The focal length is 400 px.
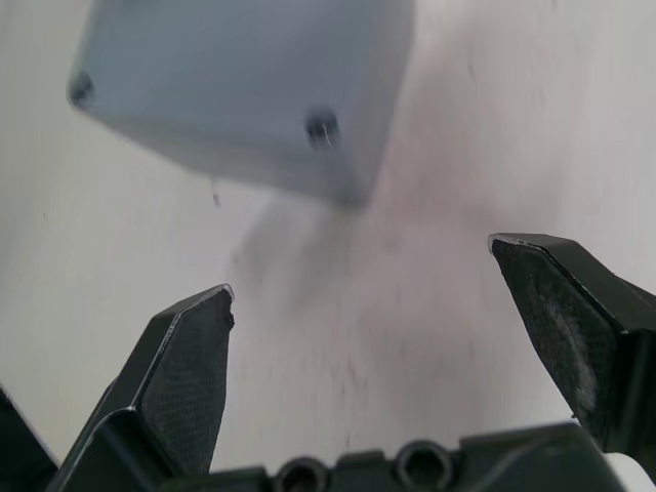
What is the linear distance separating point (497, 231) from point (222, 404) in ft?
0.30

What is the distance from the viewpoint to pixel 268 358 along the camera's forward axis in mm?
128

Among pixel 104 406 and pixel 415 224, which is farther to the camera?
pixel 415 224

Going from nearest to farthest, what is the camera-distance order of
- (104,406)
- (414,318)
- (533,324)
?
(104,406) < (533,324) < (414,318)

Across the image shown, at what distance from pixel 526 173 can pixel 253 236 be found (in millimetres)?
90

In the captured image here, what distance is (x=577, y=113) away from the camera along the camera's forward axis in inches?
4.94

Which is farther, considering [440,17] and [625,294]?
[440,17]

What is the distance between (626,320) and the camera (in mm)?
61

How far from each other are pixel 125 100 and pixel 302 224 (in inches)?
2.46

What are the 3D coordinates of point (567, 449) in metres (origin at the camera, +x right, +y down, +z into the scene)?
(0.029, 0.025, 0.049)

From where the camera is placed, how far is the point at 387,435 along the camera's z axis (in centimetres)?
11.9

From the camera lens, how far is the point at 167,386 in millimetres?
69

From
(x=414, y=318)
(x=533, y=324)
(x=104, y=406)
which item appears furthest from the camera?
(x=414, y=318)

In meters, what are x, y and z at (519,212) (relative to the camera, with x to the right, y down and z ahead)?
(0.058, -0.010, 0.123)

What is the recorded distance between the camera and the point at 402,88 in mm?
134

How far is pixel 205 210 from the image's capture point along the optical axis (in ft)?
0.46

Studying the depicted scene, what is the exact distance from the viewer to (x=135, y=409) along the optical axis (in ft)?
0.20

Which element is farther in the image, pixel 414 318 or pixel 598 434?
pixel 414 318

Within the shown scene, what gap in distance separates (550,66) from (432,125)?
43 mm

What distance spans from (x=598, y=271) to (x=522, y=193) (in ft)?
0.19

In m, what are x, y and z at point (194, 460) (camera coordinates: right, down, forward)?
(-0.024, 0.038, 0.071)

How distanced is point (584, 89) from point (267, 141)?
0.10 meters

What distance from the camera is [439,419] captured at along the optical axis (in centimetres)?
11.7
